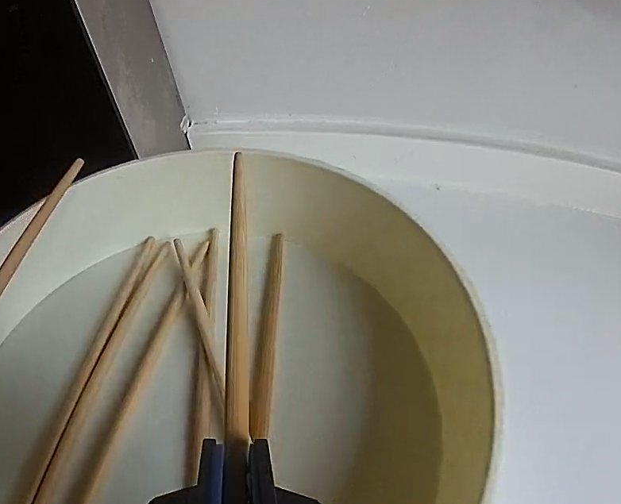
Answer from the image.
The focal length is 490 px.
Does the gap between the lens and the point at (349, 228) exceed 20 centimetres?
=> Yes.
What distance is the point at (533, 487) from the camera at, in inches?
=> 7.9 inches.
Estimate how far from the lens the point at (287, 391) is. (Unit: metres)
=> 0.221 metres.
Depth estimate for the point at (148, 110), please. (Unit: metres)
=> 0.312 metres.
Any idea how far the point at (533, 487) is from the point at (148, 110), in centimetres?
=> 32.2 centimetres.
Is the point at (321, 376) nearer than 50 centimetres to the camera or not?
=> Yes.
